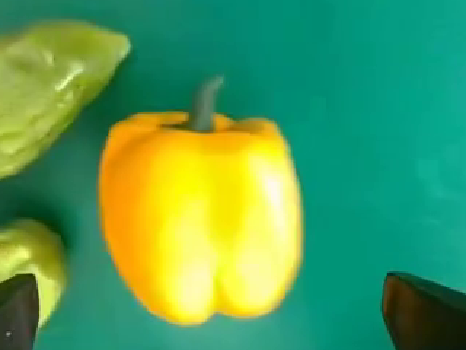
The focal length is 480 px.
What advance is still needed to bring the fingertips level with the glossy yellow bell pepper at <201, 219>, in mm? 55 millimetres
